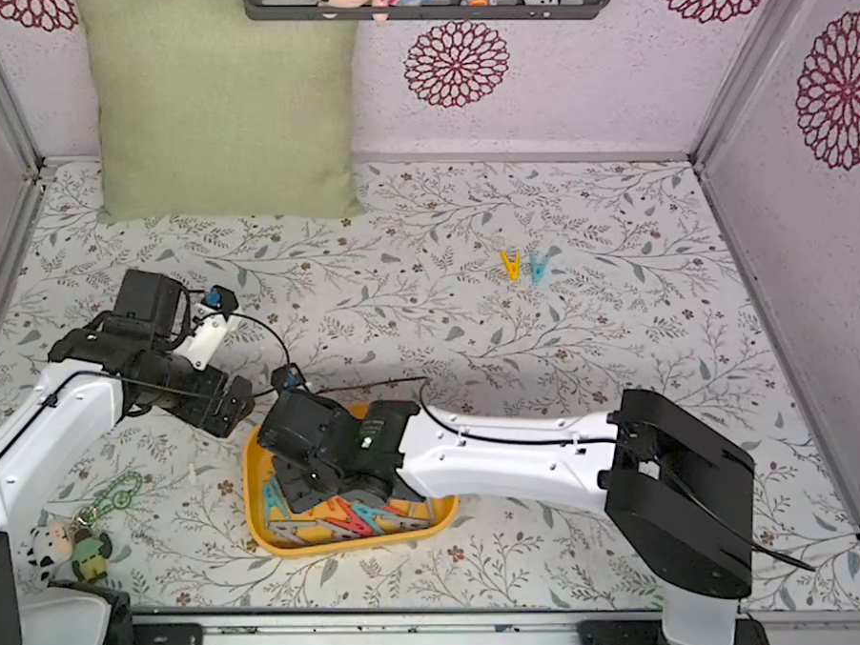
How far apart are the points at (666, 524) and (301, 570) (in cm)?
48.9
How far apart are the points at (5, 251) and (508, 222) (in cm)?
83.4
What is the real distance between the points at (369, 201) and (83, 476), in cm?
59.4
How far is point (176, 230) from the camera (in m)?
1.14
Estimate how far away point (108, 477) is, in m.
0.89
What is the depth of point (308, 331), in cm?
102.5
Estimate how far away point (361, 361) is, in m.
0.99
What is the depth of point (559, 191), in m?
1.20
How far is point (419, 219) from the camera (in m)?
1.16
